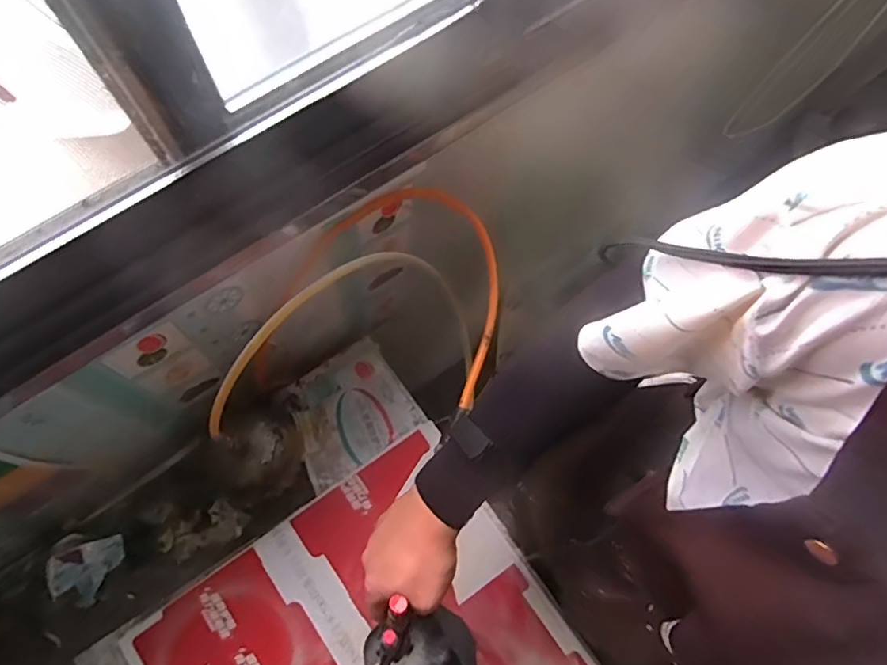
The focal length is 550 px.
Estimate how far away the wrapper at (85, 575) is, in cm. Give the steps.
Edges: (45, 564), (123, 564)
Physical size: about 9.5 cm
Apparent size = 123 - 45 = 78 px
Distance from the camera = focal length * physical size / apparent size = 550 * 9.5 / 78 = 67.0 cm
